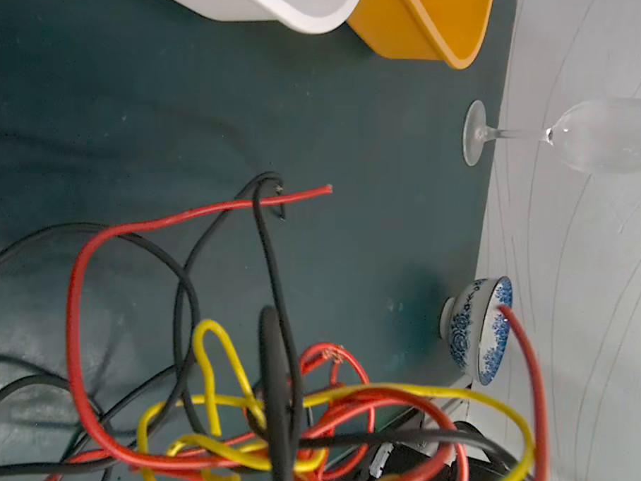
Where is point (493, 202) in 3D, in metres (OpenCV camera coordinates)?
(0.238, -0.049, 0.688)

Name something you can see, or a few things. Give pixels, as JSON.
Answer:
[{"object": "black cable", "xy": [277, 299]}]

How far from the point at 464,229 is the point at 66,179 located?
0.493 meters

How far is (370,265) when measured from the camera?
40.6 cm

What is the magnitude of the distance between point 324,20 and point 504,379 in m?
0.623

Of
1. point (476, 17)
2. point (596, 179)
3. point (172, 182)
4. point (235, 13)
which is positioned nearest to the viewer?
point (235, 13)

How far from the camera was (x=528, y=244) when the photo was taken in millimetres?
675

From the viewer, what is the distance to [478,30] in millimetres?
354

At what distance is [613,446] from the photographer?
0.622 meters

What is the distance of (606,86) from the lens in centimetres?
62.8

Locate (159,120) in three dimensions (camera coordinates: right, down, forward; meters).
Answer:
(-0.074, -0.051, 0.213)

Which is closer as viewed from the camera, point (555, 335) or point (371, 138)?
point (371, 138)

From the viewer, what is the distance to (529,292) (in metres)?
0.675

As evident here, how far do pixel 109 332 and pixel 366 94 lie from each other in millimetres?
246

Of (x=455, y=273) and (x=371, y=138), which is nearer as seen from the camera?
(x=371, y=138)

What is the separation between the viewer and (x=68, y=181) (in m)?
0.182

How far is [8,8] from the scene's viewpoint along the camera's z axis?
0.513ft

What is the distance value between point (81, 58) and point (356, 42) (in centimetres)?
21.0
